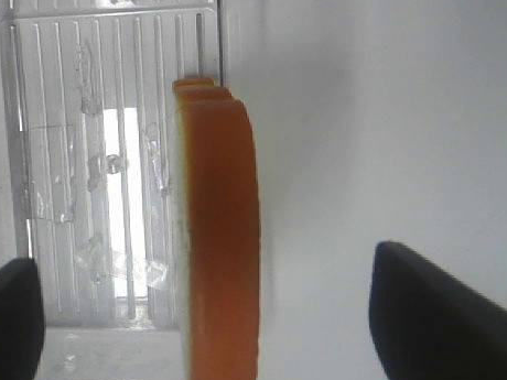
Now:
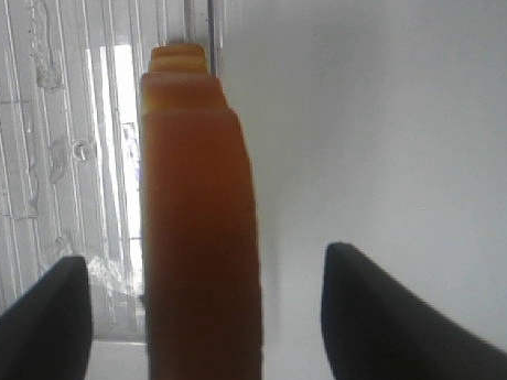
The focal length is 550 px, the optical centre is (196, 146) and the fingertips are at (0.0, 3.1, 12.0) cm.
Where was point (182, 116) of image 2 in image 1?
[204, 103]
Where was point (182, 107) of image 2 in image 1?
[203, 99]
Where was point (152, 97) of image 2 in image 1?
[180, 98]
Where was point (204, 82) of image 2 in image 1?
[217, 89]
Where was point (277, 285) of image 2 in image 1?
[273, 279]
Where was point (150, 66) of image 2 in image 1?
[173, 91]
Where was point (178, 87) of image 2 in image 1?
[198, 91]
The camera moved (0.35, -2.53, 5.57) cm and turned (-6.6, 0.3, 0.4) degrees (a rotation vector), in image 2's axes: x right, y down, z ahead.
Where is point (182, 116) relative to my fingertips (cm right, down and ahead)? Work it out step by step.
In image 1: (204, 103)
Lens distortion: small
Without the rotation = (204, 103) rotated by (6.6, -0.3, -0.4) degrees = (201, 38)
Shift in y = 38 - 116 = -78 px
Pixels from centre = 38 - 146 = -108 px
Depth = (focal length × move down - pixels from centre × move ahead) / shift = (550 × (-2.53) - (-108) × 5.57) / (-78) = (-1391.5 - (-601.56)) / (-78) = -789.94 / (-78) = 10.1 cm
Right of the camera = (x - centre x) × depth / focal length = (182 - 196) × 10.1 / 550 = -0.3 cm
Down from the camera = (y - centre y) × depth / focal length = (116 - 146) × 10.1 / 550 = -0.6 cm
Offset = (right, down, depth) - fingertips = (-0.3, -0.6, 10.1) - (0.0, 3.1, 12.0) = (-0.3, -3.7, -1.9) cm
Would the fingertips close on that exact spot? no
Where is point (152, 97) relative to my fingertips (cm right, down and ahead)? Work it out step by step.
In image 1: (180, 98)
Lens distortion: small
Without the rotation = (180, 98) rotated by (6.6, -0.3, -0.4) degrees = (176, 33)
Shift in y = 33 - 97 = -64 px
Pixels from centre = 33 - 146 = -113 px
Depth = (focal length × move down - pixels from centre × move ahead) / shift = (550 × (-2.53) - (-113) × 5.57) / (-64) = (-1391.5 - (-629.41)) / (-64) = -762.09 / (-64) = 11.9 cm
Right of the camera = (x - centre x) × depth / focal length = (152 - 196) × 11.9 / 550 = -1.0 cm
Down from the camera = (y - centre y) × depth / focal length = (97 - 146) × 11.9 / 550 = -1.1 cm
Offset = (right, down, depth) - fingertips = (-1.0, -1.1, 11.9) - (0.0, 3.1, 12.0) = (-1.0, -4.2, -0.1) cm
Would the fingertips close on that exact spot? no
